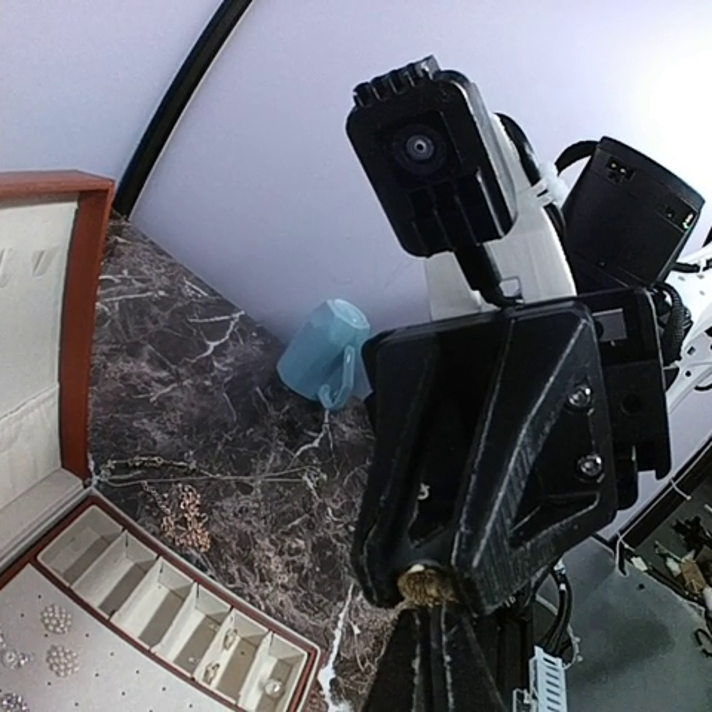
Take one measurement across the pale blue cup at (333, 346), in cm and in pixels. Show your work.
Real size ≈ 12.1 cm
Edge pixels: (304, 395), (356, 309)
Size in pixels = sqrt((356 - 304)^2 + (395 - 309)^2) = 100 px
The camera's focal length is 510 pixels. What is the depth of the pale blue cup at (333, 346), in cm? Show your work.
Distance = focal length * real size / size in pixels = 510 * 12.1 / 100 = 61.7 cm
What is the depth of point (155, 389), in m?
0.438
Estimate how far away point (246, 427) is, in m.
0.486
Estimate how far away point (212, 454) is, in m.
0.423
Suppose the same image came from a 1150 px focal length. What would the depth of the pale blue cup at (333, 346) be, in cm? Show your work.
Distance = focal length * real size / size in pixels = 1150 * 12.1 / 100 = 139.2 cm
